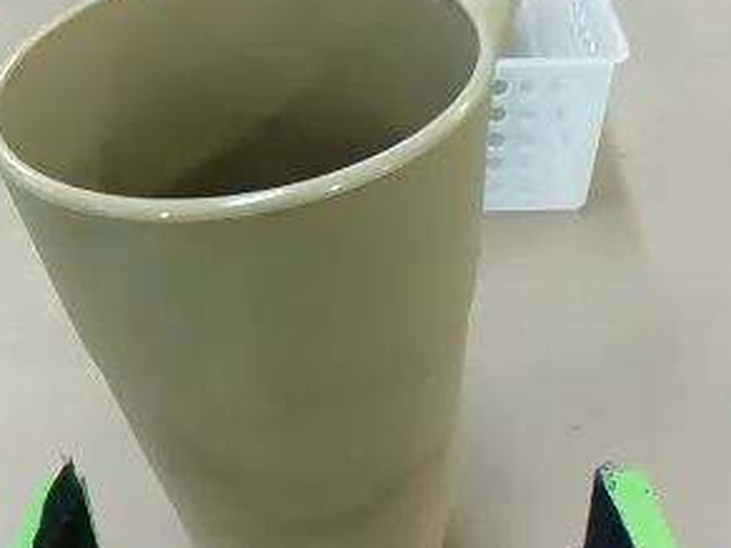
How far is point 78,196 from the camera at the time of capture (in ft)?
0.393

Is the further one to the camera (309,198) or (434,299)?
(434,299)

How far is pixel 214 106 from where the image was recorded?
0.188 m

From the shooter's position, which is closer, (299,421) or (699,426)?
(299,421)

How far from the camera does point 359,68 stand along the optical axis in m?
0.180

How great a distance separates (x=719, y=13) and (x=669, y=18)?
32mm

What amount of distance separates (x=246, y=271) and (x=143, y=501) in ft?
0.561

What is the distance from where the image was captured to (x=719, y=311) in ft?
1.011

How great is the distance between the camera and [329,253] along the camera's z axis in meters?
0.123

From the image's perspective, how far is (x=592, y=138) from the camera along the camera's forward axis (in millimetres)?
324

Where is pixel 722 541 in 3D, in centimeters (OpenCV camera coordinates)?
(10.3, 7.8, 24.2)

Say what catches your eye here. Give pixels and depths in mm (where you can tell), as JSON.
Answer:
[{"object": "basket", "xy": [564, 58]}, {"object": "standing brown cup", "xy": [276, 311], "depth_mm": 128}]

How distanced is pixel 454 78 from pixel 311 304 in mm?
55

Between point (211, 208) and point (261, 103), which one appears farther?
point (261, 103)

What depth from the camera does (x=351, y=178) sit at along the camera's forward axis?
0.118 m

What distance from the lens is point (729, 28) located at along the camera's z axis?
456 millimetres

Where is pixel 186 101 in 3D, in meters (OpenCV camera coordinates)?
(-0.037, -0.036, 0.185)

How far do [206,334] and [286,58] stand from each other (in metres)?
0.076
